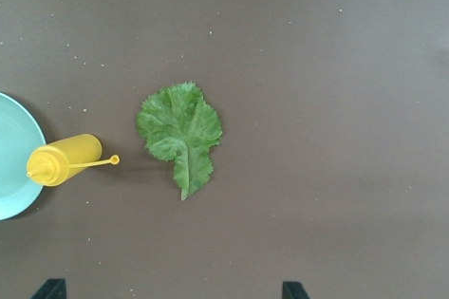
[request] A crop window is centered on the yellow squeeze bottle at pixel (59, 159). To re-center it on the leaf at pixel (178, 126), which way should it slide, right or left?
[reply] right
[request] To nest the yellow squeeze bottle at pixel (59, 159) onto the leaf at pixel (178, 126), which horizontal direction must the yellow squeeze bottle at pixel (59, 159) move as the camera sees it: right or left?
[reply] right
